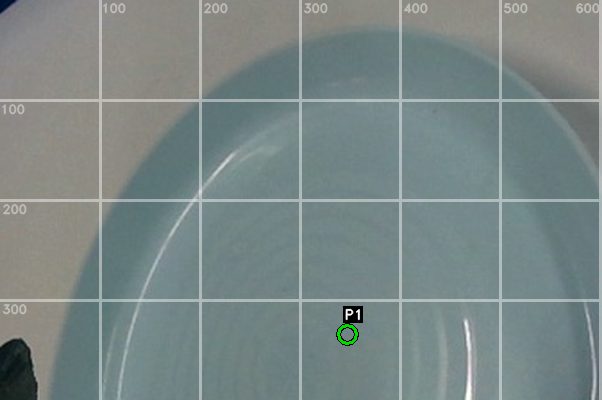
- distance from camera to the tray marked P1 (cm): 19
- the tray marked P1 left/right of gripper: right
